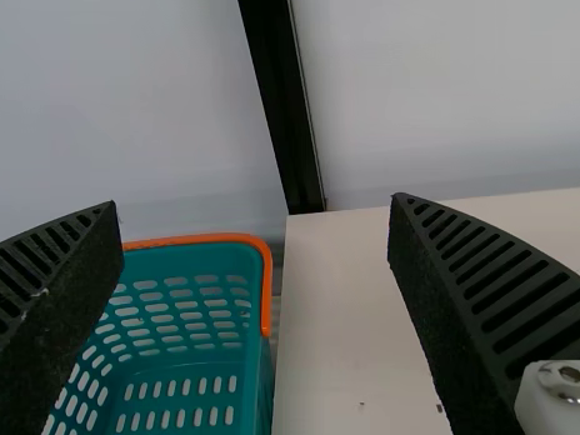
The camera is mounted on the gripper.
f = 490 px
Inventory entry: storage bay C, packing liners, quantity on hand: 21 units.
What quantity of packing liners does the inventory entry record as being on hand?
21 units
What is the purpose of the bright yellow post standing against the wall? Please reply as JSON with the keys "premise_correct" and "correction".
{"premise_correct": false, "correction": "The post against the wall is black, not bright yellow, and its purpose is not evident from the picture."}
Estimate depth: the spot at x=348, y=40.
around 43.8 cm
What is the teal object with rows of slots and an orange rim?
A plastic basket
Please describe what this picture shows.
The picture shows a view between two dark, ribbed gripper fingers of an open plastic basket beside a pale flat surface, with a light wall and a black vertical post behind them.
